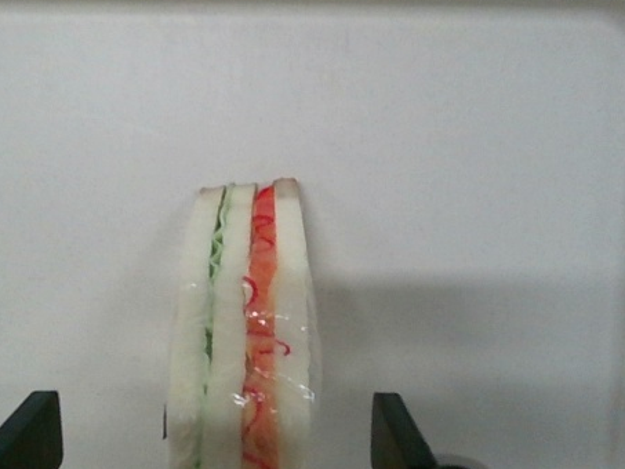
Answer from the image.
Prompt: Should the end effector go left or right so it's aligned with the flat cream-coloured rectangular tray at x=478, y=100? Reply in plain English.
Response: Should be right.

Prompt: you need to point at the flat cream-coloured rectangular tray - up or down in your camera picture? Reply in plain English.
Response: Needs to go up.

